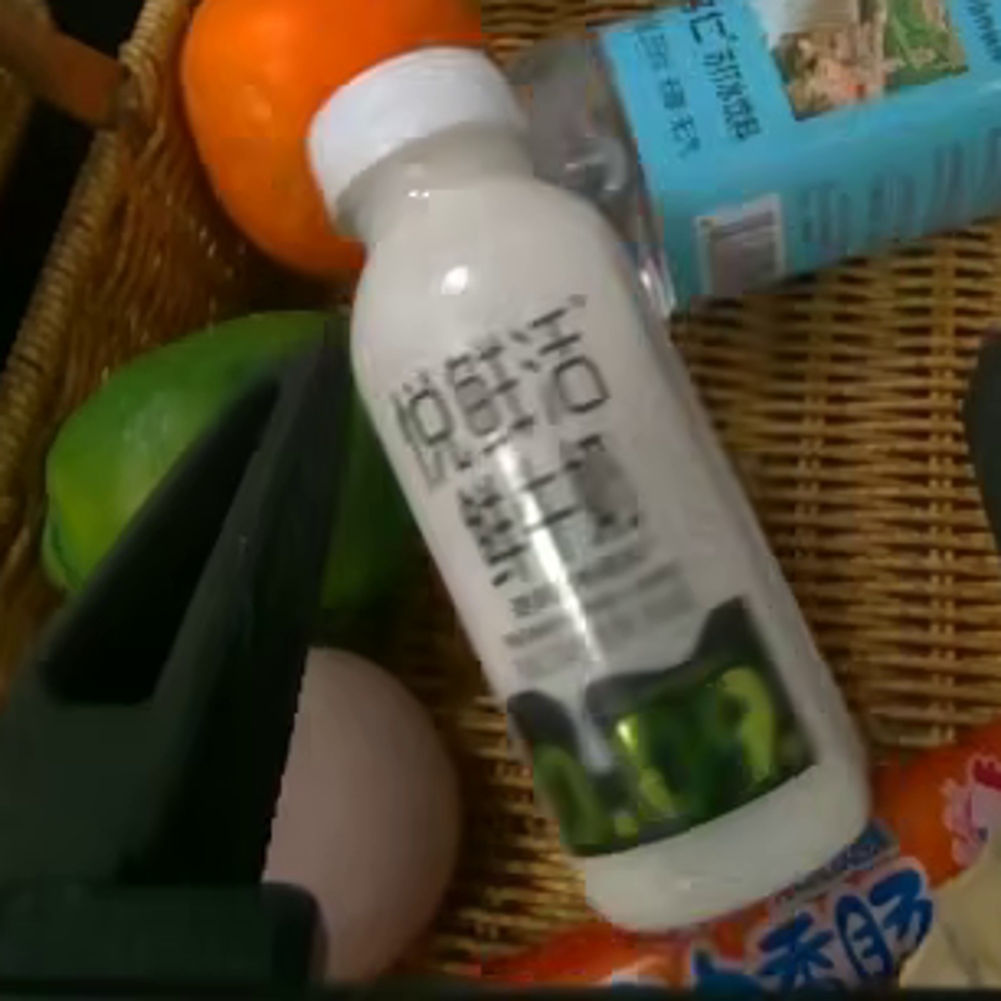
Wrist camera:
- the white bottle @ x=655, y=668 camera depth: 17.0 centimetres
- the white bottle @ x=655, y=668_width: 5.3 centimetres
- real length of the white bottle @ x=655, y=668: 15.6 centimetres
